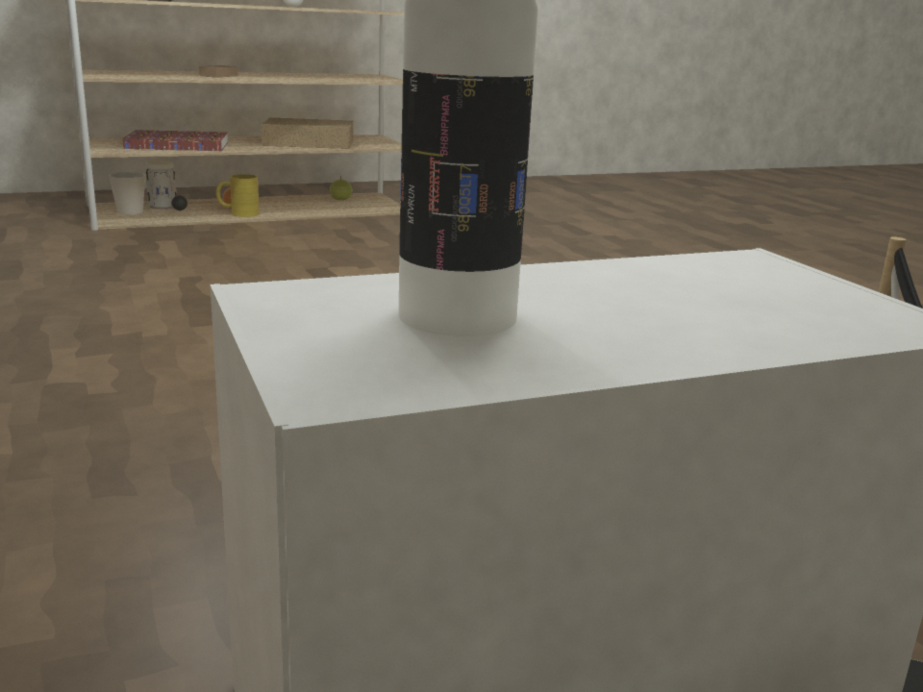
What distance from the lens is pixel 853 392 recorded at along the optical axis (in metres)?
0.541

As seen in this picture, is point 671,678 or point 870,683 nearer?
point 671,678

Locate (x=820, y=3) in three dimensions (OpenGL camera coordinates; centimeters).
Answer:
(134.4, 128.3, -334.2)

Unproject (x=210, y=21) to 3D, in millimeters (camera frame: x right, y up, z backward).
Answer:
(-712, 919, -2528)

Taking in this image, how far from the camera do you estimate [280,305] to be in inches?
22.69

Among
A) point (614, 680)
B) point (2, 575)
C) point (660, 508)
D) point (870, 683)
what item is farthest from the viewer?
point (2, 575)

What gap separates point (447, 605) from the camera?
1.575ft

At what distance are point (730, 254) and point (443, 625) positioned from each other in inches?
16.85

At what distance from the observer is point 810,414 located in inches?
21.02

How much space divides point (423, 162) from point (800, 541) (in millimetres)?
336

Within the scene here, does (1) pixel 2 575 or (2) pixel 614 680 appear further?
(1) pixel 2 575

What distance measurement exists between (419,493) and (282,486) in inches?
2.73

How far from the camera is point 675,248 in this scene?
2.204 metres

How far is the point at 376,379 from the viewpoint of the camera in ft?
1.536

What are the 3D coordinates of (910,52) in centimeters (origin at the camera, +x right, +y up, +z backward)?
(180.7, 118.4, -359.7)

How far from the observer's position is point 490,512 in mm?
469

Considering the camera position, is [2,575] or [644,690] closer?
[644,690]

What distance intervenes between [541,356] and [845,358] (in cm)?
18.3

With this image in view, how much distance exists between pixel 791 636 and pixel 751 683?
0.137 feet

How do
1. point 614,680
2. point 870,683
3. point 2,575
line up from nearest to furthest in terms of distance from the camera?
point 614,680
point 870,683
point 2,575

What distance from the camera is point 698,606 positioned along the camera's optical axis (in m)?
0.555

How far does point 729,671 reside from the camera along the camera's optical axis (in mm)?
588

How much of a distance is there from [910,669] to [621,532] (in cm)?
43.2
